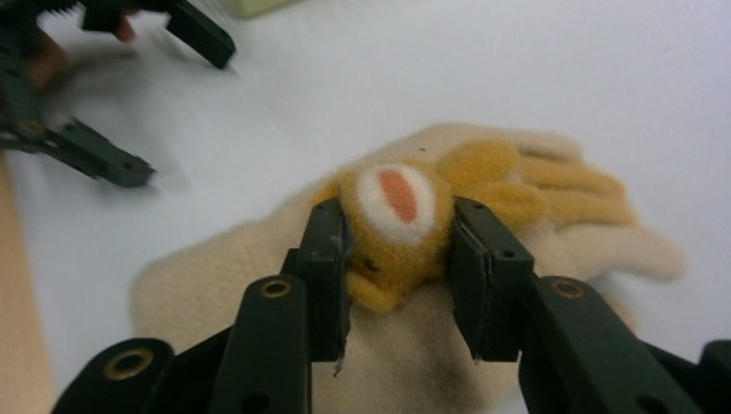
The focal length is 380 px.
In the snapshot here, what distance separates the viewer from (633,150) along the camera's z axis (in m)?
0.20

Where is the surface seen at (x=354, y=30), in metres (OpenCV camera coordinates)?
(-0.007, -0.121, 0.253)

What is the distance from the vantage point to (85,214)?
7.20 inches

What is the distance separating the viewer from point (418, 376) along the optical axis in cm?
10.7

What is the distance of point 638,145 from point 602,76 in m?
0.05

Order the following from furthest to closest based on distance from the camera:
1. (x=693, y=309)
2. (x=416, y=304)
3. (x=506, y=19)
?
(x=506, y=19), (x=693, y=309), (x=416, y=304)

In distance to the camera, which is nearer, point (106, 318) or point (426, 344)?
point (426, 344)

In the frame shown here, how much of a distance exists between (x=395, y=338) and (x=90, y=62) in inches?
10.17

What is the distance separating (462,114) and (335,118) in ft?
0.24

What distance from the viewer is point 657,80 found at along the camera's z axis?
0.23 metres

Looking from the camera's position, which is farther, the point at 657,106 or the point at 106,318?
the point at 657,106

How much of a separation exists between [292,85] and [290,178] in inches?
2.70

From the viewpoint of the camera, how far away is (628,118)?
0.690 feet

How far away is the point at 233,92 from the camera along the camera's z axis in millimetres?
225

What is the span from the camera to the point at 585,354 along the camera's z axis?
5.3 centimetres

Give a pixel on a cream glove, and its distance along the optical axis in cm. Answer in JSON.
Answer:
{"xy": [221, 283], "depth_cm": 14.7}

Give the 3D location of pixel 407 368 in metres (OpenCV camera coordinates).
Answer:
(0.013, 0.046, 0.108)

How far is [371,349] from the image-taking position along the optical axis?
0.363ft
